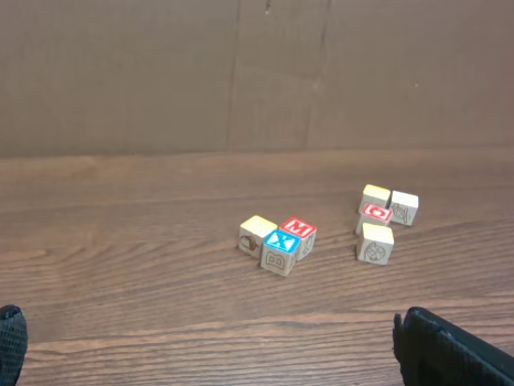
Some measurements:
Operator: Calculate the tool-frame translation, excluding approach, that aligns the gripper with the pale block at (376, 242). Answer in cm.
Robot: 17.5 to the right and 13.0 down
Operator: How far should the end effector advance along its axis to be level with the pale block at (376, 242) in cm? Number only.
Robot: 24.2
